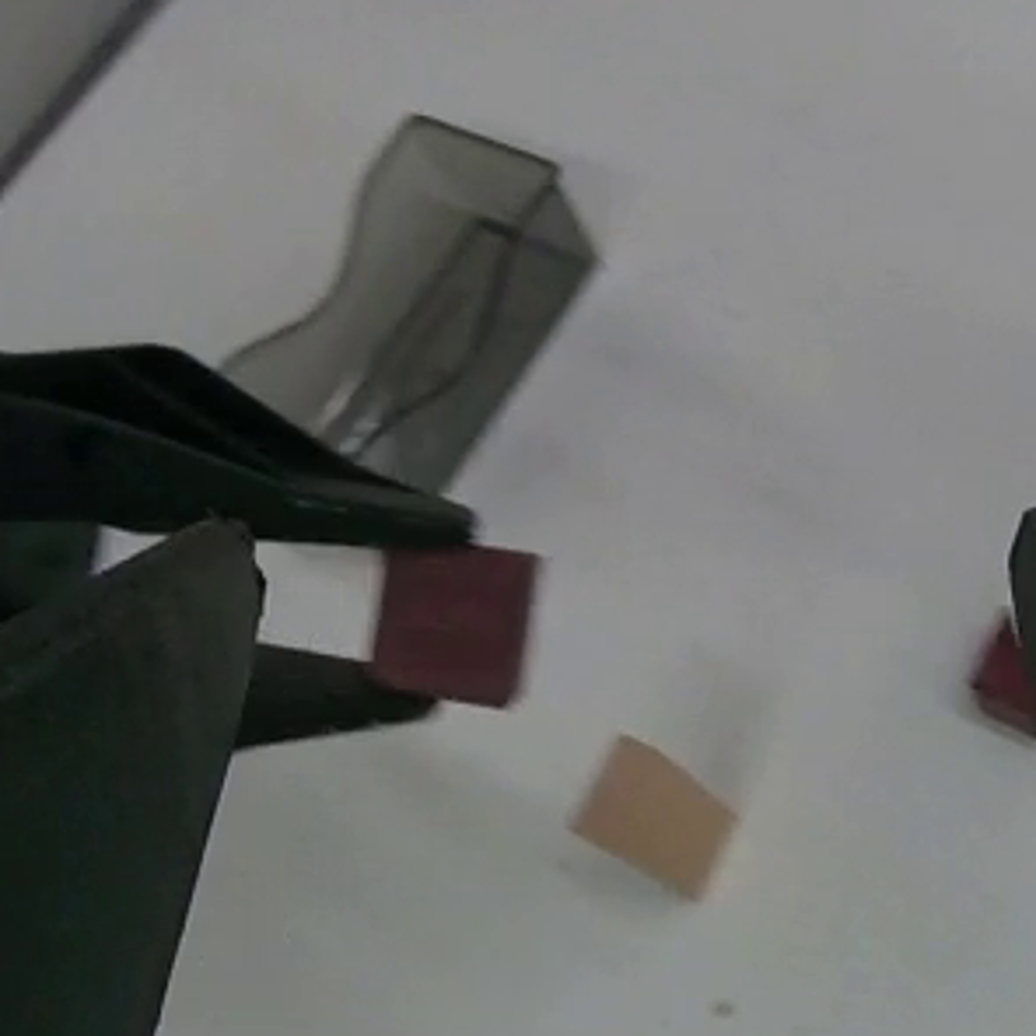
What does the small dark reddish-brown block seen at (453, 607) measure across (inches)? A rough figure will do. It measures about 1 inch.
From the camera, how far is the small dark reddish-brown block seen at (453, 607) (inches)? A rough figure will do. Looks like 11 inches.
